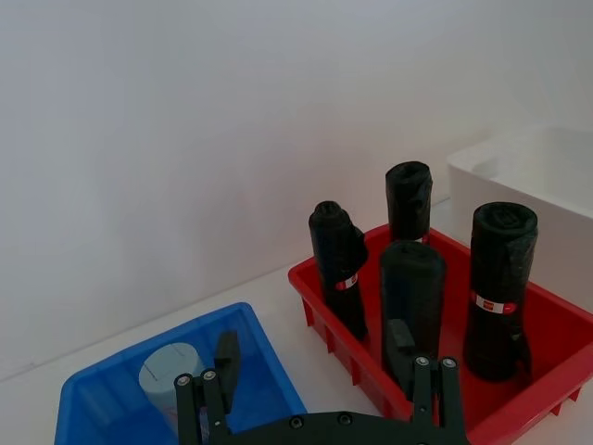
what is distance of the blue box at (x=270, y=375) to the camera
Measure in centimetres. 30.1
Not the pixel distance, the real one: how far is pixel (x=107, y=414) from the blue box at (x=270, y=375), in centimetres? 17.2
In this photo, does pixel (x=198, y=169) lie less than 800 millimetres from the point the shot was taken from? Yep.
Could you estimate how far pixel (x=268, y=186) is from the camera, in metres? 0.470
